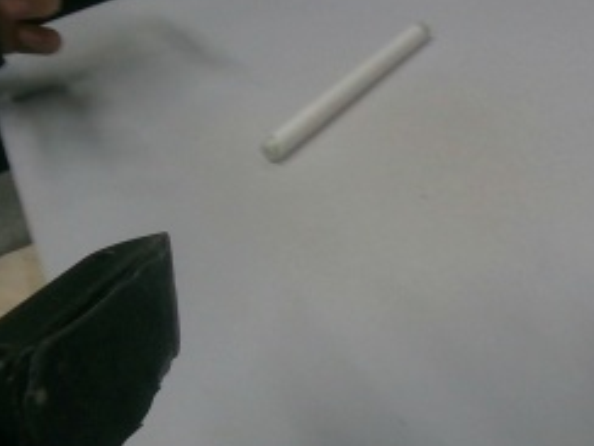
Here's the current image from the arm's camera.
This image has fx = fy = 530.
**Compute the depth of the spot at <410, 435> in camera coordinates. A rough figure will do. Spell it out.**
sixteen centimetres

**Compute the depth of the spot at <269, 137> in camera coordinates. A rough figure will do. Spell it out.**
thirty centimetres

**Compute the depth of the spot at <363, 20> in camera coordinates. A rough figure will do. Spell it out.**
thirty-nine centimetres

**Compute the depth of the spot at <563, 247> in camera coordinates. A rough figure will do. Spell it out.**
nineteen centimetres

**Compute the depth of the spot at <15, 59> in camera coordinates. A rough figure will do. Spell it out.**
forty-nine centimetres

